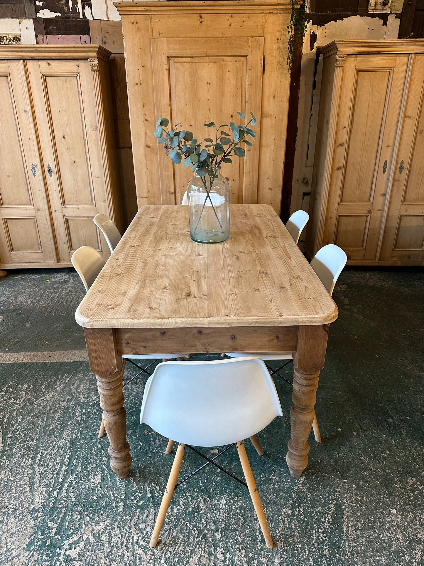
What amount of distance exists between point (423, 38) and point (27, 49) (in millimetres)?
3308

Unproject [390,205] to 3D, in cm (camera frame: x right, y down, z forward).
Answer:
(164, -71, 354)

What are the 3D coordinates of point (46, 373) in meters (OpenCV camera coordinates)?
(-1.01, 0.55, 2.38)

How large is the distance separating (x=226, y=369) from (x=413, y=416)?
1.47 metres

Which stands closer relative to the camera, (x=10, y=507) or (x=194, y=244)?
(x=10, y=507)

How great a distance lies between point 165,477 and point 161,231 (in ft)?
4.27

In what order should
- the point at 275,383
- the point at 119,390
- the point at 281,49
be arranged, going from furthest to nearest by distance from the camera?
the point at 281,49 > the point at 275,383 > the point at 119,390

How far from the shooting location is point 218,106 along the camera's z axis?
3.06 metres

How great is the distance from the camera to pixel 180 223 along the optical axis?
2.43m

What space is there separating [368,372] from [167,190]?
2107mm

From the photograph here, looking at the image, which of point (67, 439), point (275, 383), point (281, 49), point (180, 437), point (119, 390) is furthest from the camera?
point (281, 49)

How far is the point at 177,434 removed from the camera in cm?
125

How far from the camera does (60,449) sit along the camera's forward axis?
1.84 metres

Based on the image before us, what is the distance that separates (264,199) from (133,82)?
4.57ft

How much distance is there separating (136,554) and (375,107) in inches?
138

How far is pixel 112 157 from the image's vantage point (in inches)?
141

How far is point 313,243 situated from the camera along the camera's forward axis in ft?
12.4

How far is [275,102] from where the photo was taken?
305 centimetres

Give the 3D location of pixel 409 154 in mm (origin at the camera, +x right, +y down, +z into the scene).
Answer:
(1725, -1116, 3377)

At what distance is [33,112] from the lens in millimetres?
3244

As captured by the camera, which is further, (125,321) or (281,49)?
(281,49)

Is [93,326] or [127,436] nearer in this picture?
[93,326]

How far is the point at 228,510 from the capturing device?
1.55 metres
